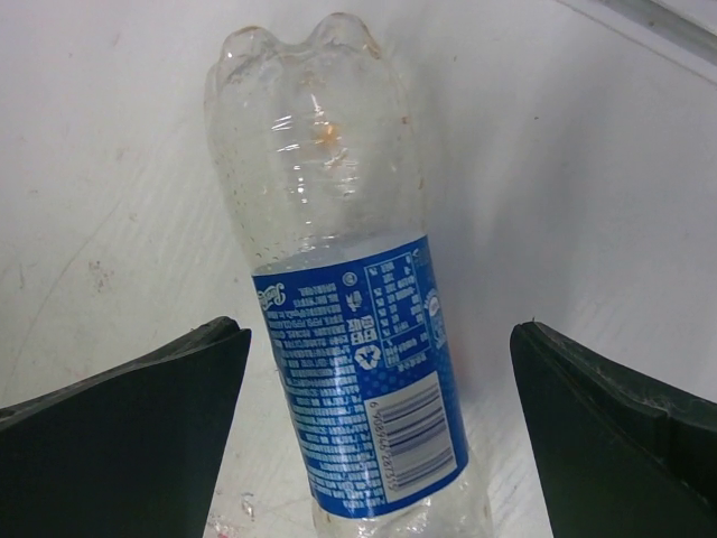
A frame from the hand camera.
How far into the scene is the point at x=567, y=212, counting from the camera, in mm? About 174mm from the camera.
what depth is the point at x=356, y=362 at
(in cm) Estimated at 13.6cm.
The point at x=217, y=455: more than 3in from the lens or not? Yes.
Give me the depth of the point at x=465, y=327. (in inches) 7.4in, roughly.
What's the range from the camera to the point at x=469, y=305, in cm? It's 18.6cm away.
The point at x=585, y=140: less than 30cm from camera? Yes.
